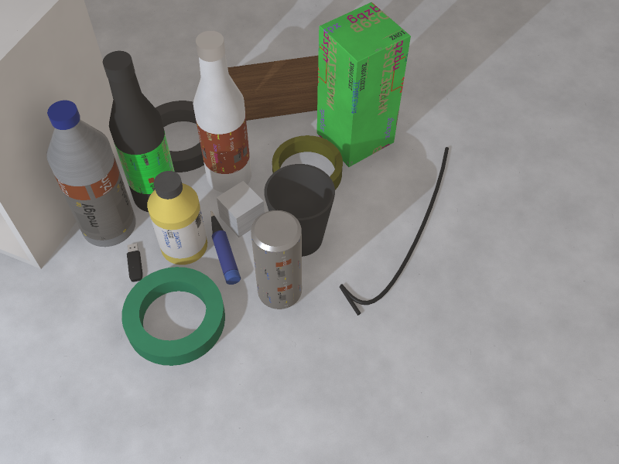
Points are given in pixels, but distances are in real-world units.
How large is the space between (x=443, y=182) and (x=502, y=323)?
8.46 inches

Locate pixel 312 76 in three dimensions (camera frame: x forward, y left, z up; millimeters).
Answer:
(966, -5, 215)

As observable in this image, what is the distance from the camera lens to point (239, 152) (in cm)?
86.6

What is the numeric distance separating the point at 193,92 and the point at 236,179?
0.199 metres

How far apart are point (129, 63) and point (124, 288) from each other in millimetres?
272

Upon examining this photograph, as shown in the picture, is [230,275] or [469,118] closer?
[230,275]

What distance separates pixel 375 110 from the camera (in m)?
0.884

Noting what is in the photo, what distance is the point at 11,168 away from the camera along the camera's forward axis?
74.0 centimetres

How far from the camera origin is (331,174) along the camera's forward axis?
0.940 meters

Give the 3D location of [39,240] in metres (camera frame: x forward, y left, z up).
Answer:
(0.830, 0.322, -0.010)

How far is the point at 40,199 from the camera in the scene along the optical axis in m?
0.806

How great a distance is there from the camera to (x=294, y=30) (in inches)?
43.39

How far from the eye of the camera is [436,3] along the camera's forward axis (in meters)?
1.141

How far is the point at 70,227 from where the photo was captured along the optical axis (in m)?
0.887

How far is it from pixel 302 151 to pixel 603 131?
0.428 metres

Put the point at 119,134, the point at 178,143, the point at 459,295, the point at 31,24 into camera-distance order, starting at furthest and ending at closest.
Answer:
the point at 178,143 > the point at 459,295 > the point at 119,134 > the point at 31,24
